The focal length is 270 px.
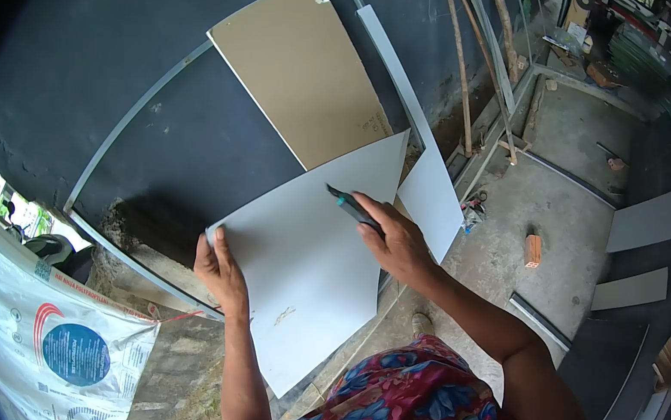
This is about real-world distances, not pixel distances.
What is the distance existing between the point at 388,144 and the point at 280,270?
1.264ft

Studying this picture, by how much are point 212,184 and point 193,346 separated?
2.353ft

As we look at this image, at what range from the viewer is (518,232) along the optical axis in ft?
4.040

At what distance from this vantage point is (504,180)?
1.379 m

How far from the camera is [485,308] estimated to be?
315 mm

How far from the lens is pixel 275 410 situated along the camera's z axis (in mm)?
941

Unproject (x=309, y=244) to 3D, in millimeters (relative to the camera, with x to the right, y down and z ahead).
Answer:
(-56, 72, 567)

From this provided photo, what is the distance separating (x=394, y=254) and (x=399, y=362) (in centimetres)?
20.8

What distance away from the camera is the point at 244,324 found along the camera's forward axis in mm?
323

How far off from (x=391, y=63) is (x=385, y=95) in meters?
0.459

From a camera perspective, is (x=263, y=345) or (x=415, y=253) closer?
(x=415, y=253)

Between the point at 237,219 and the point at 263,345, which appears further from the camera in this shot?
the point at 263,345

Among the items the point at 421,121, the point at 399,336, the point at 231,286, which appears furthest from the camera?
the point at 399,336

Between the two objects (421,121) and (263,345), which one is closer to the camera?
(263,345)

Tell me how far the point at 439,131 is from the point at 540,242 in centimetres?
106.8

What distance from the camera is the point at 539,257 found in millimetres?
1072

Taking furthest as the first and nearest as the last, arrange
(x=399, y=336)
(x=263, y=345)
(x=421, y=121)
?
(x=399, y=336), (x=421, y=121), (x=263, y=345)

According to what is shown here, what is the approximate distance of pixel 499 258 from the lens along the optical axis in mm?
1202

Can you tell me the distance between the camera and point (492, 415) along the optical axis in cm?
16.0

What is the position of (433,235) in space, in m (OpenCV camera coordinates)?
(0.446, 0.116, 1.159)

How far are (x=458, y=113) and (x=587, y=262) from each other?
147.5cm

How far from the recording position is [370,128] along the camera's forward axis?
876 millimetres

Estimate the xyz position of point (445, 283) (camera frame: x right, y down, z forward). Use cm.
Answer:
(14.6, 9.7, 32.1)
